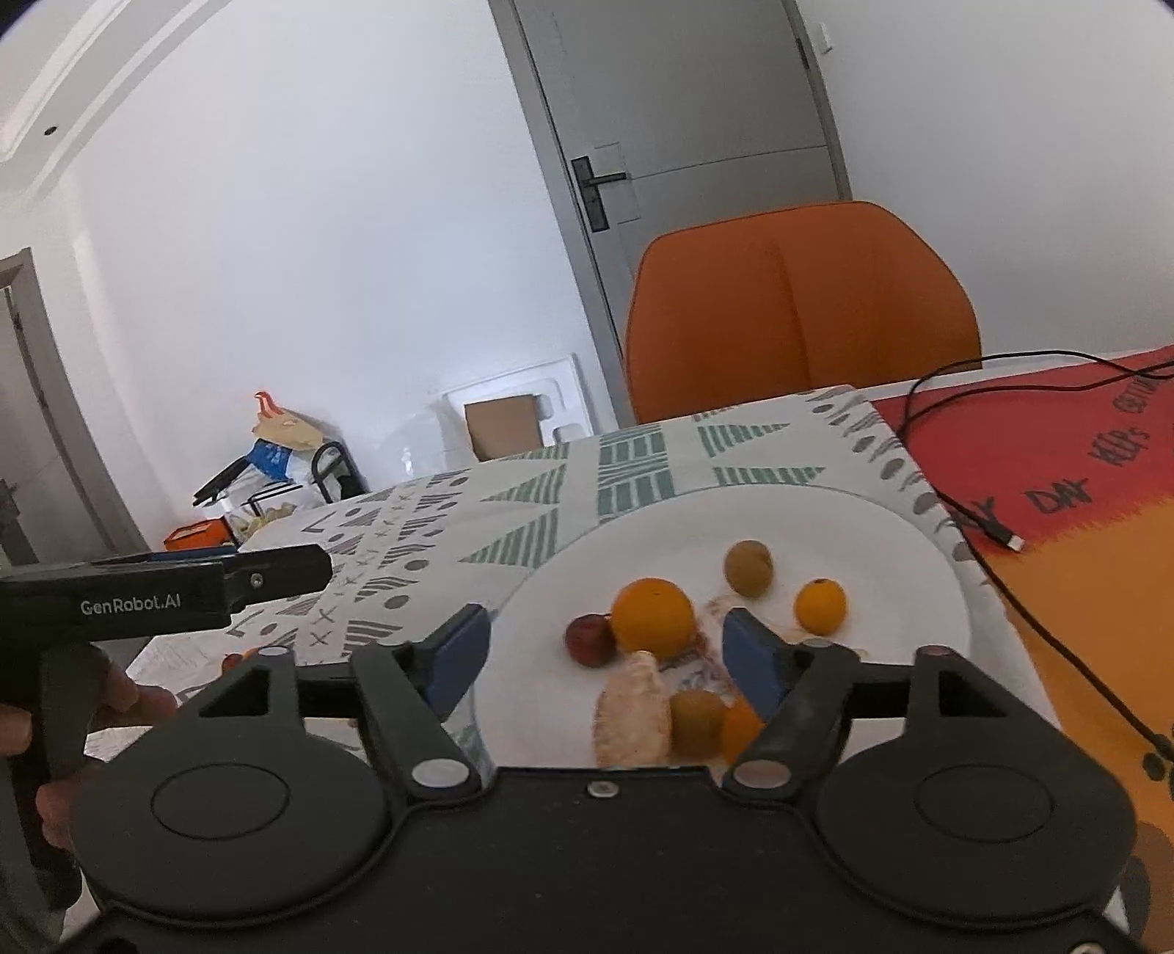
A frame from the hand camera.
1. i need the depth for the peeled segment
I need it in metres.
about 0.180 meters
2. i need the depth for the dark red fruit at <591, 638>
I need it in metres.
about 0.242 meters
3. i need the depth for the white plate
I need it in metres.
about 0.222 meters
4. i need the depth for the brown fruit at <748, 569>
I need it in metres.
about 0.252 meters
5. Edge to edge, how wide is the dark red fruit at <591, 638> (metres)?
about 0.023 meters
